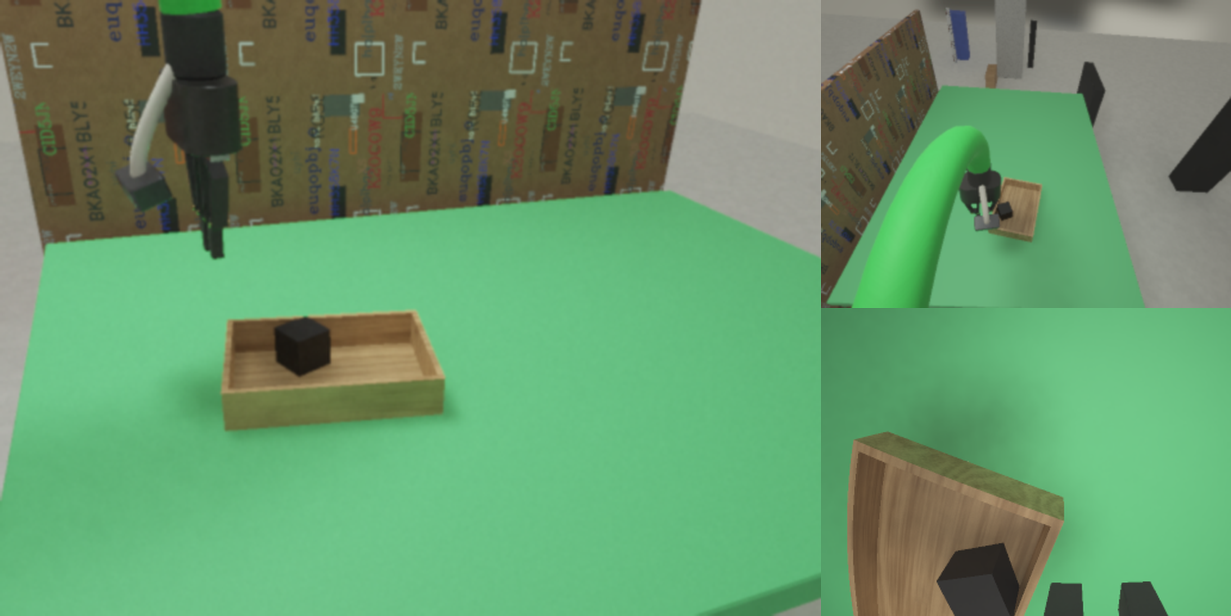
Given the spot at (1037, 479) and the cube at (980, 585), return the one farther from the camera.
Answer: The spot at (1037, 479) is the more distant one.
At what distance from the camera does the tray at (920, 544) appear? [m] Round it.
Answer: Depth: 0.21 meters.
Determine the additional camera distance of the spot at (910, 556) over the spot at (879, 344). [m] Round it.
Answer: by 0.03 meters
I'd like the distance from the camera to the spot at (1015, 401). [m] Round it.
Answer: Approximately 0.18 meters.
